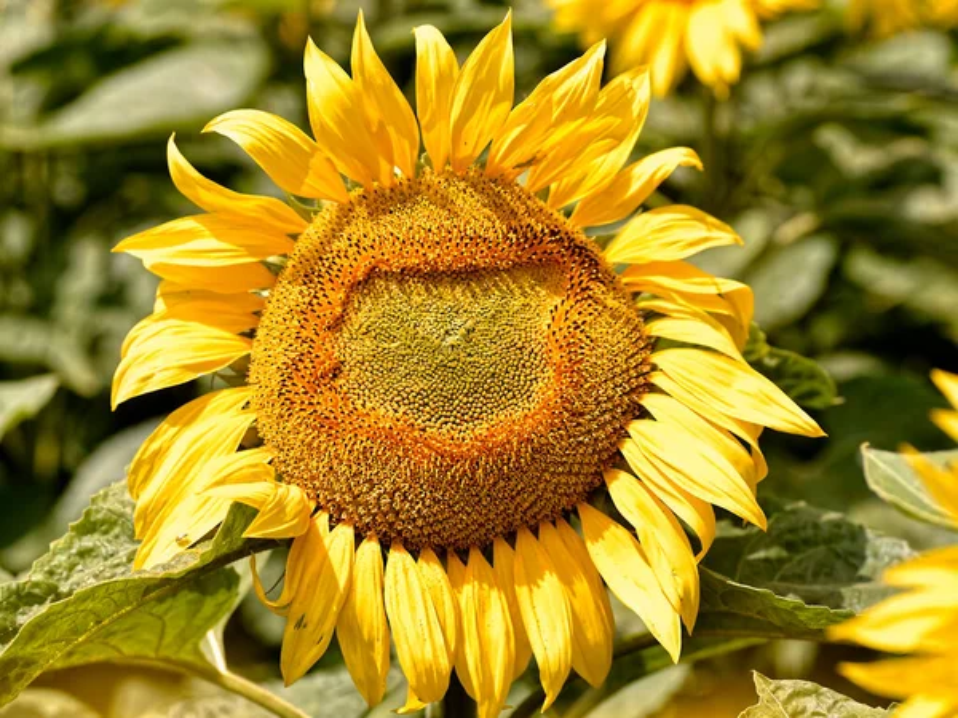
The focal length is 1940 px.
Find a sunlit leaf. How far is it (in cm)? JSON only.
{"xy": [791, 372], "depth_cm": 80.3}
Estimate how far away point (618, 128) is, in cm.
74.1
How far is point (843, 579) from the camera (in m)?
0.774
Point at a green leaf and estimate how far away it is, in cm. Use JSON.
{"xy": [792, 575], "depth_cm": 77.3}
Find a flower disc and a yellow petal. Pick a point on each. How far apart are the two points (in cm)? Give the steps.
Flower disc: at (446, 362), depth ~ 71.1 cm
Yellow petal: at (543, 613), depth ~ 69.8 cm
Offset across the image ~ 9.7 cm
Depth offset = 71.1 - 69.8 = 1.3 cm
Total distance = sqrt(offset across the image**2 + depth offset**2) = sqrt(9.7**2 + 1.3**2) = 9.8 cm
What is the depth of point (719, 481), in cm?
70.1
